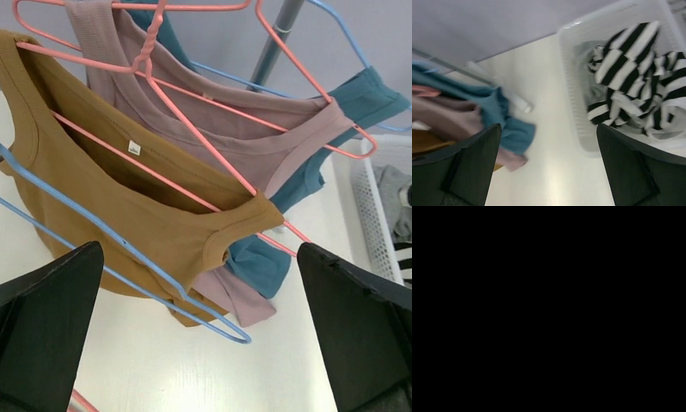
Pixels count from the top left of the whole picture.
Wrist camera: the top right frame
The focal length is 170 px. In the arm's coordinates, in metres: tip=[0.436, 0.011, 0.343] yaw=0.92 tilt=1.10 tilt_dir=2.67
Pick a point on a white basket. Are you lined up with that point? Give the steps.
White basket: pixel (572, 107)
Going straight down, the gripper lands at: (589, 134)
Error right in the picture ≈ -0.034 m
Error up in the picture ≈ 0.068 m
Picture right, in the arm's axes = (cos(yaw), sin(yaw)) = (cos(0.92), sin(0.92)) = (0.606, 0.796)
Picture up, in the arm's axes = (-sin(yaw), cos(yaw)) = (-0.796, 0.606)
Move = error right × picture right + error up × picture up = -0.034 × (0.606, 0.796) + 0.068 × (-0.796, 0.606) = (-0.075, 0.014) m
Target = tip + move = (0.436, 0.011) + (-0.075, 0.014) = (0.361, 0.025) m
Length of the move = √((-0.075)² + 0.014²) = 0.076 m
Lined up (within 0.02 m)? 0.076 ≥ 0.02, so no
